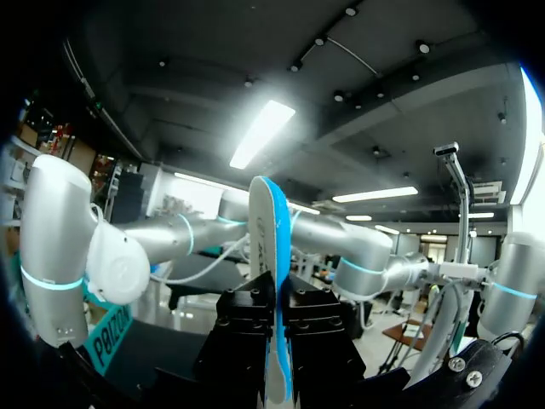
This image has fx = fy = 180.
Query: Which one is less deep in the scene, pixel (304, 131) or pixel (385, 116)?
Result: pixel (385, 116)
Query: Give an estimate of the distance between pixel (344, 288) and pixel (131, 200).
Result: about 1.90 m
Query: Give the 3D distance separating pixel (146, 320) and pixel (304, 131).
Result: about 3.24 m
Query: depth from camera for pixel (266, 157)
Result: about 3.88 m
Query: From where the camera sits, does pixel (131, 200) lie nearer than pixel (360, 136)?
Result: yes
